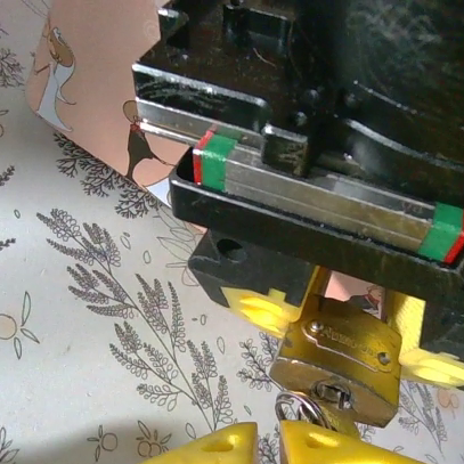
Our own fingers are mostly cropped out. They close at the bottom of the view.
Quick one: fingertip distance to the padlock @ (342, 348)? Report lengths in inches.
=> 1.0
